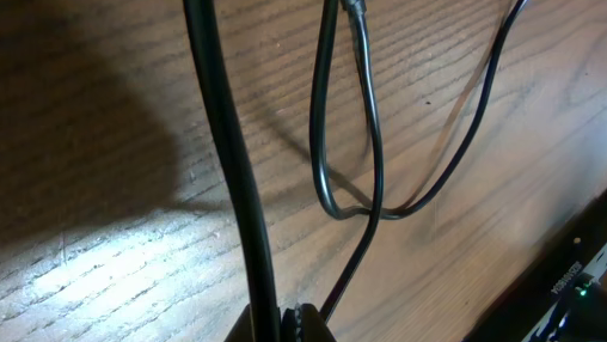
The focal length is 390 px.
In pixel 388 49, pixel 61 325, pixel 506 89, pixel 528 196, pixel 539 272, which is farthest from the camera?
pixel 539 272

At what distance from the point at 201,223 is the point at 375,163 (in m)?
0.07

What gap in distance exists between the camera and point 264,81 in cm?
11.0

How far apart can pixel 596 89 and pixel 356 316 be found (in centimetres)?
23.8

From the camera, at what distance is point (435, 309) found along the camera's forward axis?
0.821 feet

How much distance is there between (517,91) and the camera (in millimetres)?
210

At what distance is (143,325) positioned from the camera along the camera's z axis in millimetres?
113

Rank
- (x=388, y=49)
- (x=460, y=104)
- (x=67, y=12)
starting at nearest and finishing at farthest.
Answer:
1. (x=67, y=12)
2. (x=388, y=49)
3. (x=460, y=104)

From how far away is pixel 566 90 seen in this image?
0.25 meters

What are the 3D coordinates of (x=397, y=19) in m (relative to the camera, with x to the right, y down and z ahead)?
(0.031, -0.051, 0.135)

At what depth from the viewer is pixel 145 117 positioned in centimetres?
9.2

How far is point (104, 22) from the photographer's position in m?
0.08

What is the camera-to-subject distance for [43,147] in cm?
8.1

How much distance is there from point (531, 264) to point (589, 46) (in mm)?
190

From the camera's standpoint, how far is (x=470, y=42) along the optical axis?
0.17 m

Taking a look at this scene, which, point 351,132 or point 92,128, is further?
point 351,132

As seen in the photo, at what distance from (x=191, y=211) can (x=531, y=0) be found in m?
0.18

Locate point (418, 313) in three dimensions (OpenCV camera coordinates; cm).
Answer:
(7.0, 8.7, 23.7)

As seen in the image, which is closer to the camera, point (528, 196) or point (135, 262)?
point (135, 262)

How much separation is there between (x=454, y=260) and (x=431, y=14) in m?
0.15

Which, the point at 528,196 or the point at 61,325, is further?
the point at 528,196

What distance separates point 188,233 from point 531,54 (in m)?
0.19

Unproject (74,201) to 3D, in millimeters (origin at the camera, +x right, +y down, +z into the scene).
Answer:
(-54, 7, 89)
